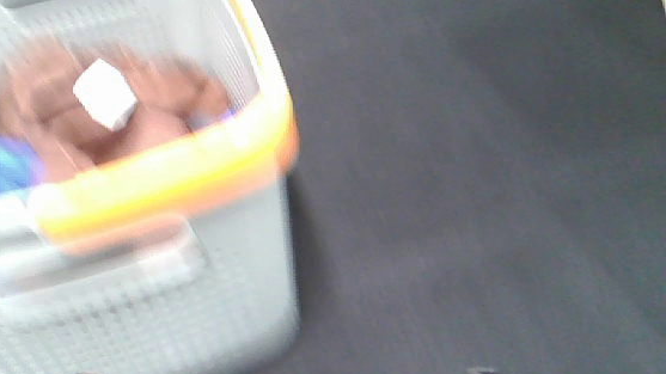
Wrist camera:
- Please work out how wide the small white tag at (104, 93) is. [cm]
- Close to 5.2 cm.
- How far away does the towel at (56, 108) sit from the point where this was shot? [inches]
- 18.6 in, roughly.
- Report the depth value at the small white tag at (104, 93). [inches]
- It's about 17.9 in away.
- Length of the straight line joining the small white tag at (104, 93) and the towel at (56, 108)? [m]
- approx 0.047 m
